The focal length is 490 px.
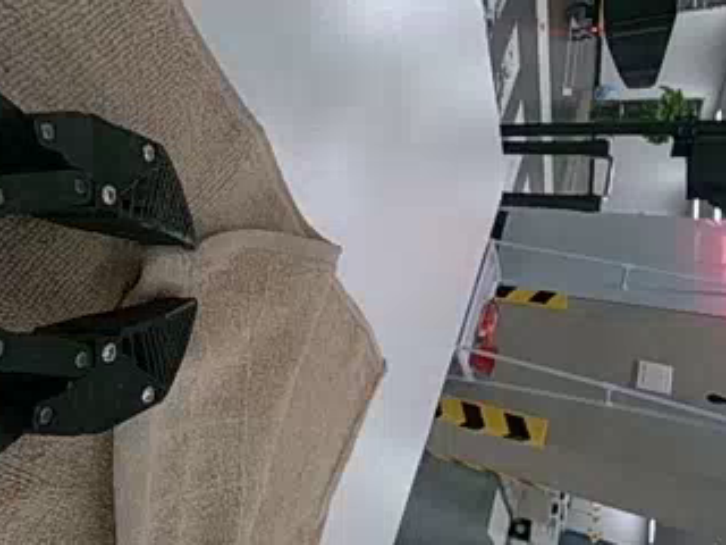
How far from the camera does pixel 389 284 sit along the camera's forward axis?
0.415 meters

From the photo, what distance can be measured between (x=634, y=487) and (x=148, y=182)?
240.1cm

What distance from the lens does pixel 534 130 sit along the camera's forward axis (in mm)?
1925

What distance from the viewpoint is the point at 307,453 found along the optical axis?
1.051 ft

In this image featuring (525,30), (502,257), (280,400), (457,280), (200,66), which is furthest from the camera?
(525,30)

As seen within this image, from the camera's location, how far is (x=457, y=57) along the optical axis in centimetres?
48.6

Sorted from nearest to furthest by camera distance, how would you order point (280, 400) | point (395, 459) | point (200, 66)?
1. point (200, 66)
2. point (280, 400)
3. point (395, 459)

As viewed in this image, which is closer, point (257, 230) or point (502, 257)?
point (257, 230)

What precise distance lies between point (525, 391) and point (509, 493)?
5552mm

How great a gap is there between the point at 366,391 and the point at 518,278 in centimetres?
216.1

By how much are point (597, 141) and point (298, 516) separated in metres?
2.255

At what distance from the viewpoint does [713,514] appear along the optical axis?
1.965 metres

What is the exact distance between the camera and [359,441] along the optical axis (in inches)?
15.76

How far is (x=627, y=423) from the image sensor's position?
1879 millimetres

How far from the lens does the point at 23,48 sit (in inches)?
5.81

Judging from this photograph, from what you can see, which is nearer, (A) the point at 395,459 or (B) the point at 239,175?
(B) the point at 239,175

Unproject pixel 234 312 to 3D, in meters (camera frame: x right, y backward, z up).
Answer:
(-0.058, -0.222, -0.018)

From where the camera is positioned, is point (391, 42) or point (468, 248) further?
point (468, 248)

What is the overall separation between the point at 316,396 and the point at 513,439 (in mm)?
1931

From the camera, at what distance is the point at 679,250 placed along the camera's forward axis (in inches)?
89.06

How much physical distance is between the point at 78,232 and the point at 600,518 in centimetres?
1329.9

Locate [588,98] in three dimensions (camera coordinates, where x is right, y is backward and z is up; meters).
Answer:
(4.324, -9.375, 3.331)

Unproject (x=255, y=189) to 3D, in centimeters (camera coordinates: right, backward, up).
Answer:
(-5.2, -23.7, 4.0)
